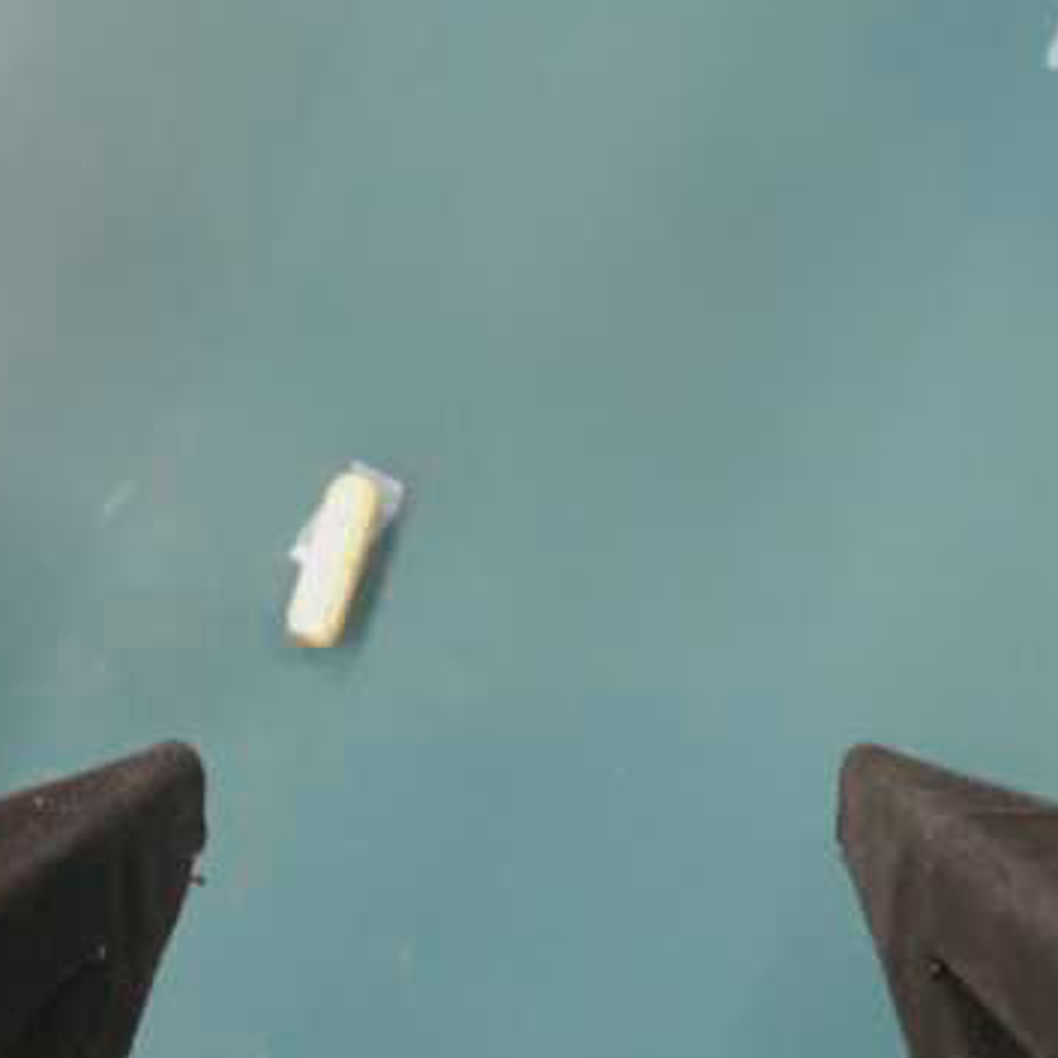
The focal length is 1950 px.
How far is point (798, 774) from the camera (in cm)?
29.4
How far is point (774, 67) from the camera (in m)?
0.312
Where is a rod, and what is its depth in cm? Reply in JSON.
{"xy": [337, 555], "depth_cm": 28.7}
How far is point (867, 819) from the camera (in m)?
0.148
